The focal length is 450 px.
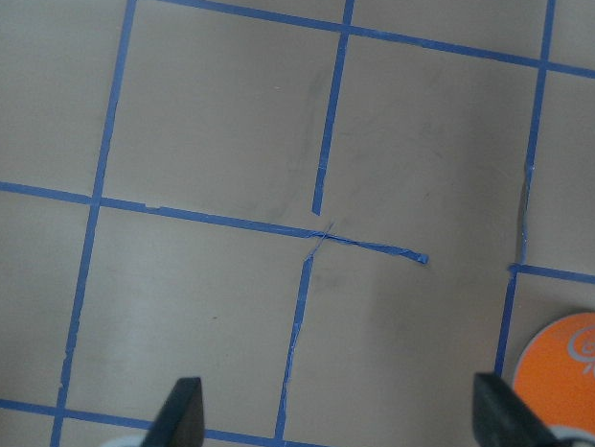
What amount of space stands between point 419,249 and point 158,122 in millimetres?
334

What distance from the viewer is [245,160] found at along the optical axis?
1.684 ft

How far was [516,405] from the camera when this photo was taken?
0.397 ft

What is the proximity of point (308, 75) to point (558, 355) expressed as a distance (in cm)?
43.2

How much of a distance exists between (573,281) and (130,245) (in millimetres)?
518

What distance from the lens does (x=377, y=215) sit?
517 millimetres

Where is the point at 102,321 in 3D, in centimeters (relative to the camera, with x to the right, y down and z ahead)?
(-22.0, 11.1, 50.7)

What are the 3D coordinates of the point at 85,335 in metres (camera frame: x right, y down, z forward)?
(-0.240, 0.126, 0.507)

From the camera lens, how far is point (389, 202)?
0.517 meters

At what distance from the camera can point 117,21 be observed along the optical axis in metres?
0.510

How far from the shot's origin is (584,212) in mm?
523

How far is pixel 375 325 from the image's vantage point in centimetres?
51.6

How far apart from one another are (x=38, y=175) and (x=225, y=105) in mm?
225

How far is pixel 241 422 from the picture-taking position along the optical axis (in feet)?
1.676

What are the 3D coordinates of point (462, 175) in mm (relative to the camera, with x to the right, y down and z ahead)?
(193, -57, 520)

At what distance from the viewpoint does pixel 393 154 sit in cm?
51.8

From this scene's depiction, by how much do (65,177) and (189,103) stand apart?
16.3 cm

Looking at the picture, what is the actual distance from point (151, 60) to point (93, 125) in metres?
0.099
